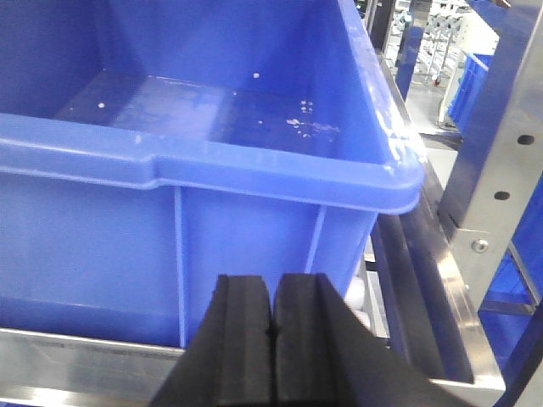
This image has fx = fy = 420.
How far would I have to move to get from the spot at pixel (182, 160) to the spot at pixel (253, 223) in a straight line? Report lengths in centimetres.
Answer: 5.1
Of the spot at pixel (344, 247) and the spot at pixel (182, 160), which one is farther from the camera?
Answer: spot at pixel (344, 247)
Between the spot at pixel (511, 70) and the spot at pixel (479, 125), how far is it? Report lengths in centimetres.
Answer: 5.0
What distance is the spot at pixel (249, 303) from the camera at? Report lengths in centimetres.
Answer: 9.9
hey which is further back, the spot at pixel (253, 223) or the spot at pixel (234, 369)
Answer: spot at pixel (253, 223)
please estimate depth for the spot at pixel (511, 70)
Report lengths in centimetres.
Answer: 31.8
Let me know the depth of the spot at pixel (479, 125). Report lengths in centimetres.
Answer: 35.3
